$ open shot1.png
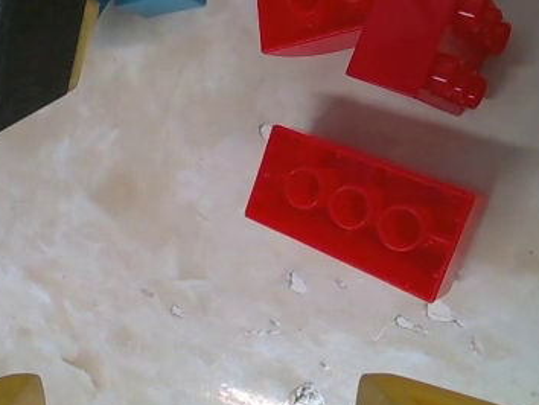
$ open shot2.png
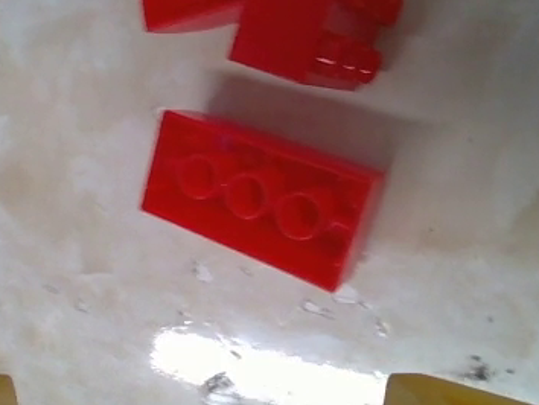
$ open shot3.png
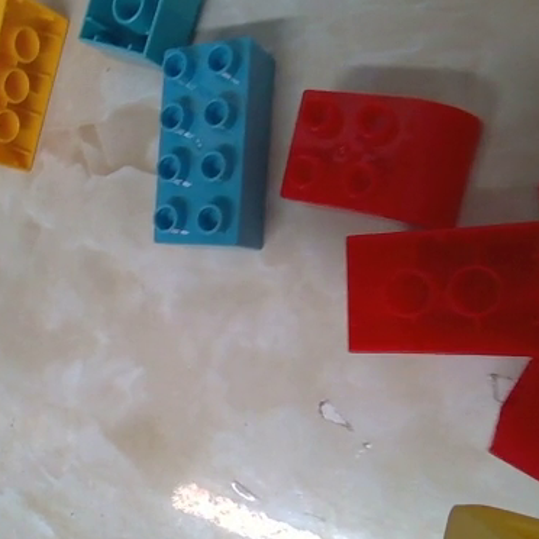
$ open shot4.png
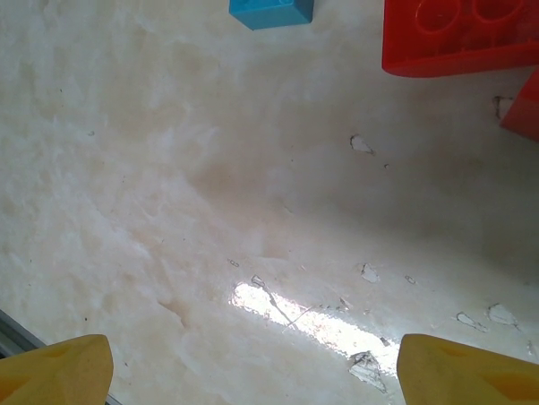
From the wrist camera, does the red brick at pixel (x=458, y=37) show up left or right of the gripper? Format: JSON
{"value": "right"}
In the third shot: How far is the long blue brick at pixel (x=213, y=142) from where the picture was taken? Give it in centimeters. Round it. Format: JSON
{"value_cm": 18}
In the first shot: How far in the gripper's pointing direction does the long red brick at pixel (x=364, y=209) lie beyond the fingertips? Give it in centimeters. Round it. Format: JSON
{"value_cm": 8}
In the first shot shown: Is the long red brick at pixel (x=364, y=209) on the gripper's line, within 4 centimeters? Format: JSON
{"value": false}
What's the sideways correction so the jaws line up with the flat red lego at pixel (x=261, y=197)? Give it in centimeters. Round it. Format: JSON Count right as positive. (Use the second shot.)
{"right_cm": 2}
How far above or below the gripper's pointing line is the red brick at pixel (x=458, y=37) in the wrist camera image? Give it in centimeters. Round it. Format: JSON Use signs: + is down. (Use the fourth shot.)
{"down_cm": -8}
